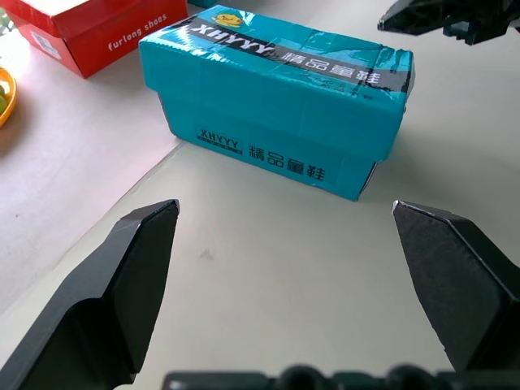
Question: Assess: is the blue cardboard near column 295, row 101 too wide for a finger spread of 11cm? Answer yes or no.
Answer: yes

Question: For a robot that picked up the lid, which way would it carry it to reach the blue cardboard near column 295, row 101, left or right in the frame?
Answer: right

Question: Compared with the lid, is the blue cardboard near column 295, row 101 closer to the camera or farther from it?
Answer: closer

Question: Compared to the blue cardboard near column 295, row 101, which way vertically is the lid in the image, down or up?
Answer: up

